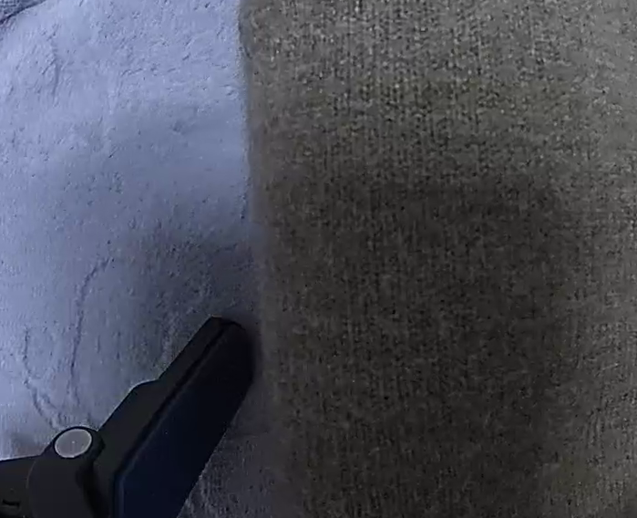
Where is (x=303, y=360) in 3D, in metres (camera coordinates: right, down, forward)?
(-0.002, 0.014, 0.076)

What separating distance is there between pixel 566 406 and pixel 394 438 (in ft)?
0.09

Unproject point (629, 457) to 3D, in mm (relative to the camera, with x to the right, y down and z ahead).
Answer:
(53, 39, 87)

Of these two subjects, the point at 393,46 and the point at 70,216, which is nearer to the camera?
the point at 393,46

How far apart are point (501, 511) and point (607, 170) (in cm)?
5.7

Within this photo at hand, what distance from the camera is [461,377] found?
2.95 inches

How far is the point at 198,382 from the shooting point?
98 mm

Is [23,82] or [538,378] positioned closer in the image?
[538,378]

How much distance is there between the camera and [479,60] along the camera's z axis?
0.229 ft

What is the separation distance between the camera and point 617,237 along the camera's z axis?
0.265 ft

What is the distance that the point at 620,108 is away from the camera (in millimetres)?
81

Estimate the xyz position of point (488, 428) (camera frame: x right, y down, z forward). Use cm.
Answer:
(2.3, 2.5, 7.7)

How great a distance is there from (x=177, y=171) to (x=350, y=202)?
49 mm

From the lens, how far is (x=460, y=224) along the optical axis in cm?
7.2

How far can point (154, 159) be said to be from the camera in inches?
4.20

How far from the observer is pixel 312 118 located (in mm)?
72

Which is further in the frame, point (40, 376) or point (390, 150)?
point (40, 376)

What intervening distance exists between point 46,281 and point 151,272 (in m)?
0.02

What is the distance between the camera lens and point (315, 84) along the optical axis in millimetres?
71

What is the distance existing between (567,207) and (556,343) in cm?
2.1
